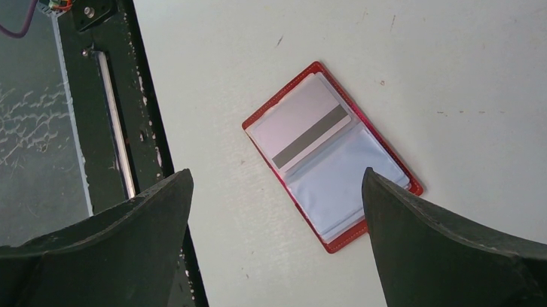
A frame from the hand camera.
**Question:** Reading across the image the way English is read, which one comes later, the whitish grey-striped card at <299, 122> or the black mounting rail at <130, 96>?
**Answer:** the whitish grey-striped card

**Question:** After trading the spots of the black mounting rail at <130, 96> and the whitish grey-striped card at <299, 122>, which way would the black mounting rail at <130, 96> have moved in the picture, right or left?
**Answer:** right

